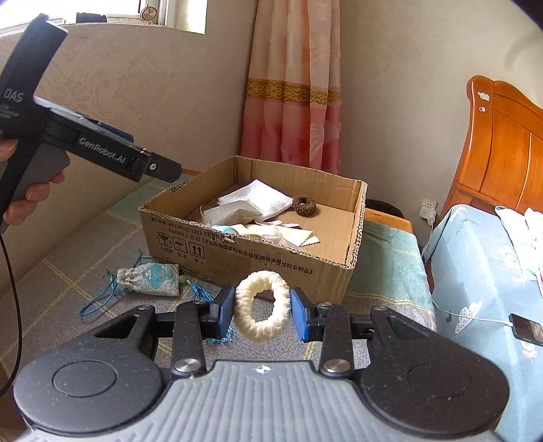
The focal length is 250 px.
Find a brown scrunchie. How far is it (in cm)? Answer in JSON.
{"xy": [304, 204], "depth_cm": 41.0}
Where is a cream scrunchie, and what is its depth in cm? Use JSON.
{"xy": [259, 281], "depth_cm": 14.5}
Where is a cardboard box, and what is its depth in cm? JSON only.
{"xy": [176, 234], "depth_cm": 27.2}
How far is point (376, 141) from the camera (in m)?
1.05
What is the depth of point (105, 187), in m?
0.42
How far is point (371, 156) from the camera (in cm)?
110.3
